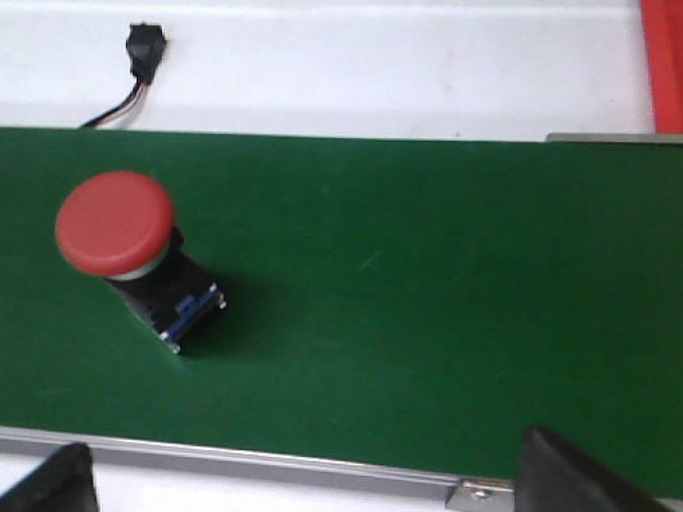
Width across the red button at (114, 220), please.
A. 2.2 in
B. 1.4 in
B
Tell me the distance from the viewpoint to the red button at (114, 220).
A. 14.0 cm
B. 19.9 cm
B
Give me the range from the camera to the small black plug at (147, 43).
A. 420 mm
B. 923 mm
A
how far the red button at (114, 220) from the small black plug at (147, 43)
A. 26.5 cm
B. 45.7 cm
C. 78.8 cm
A
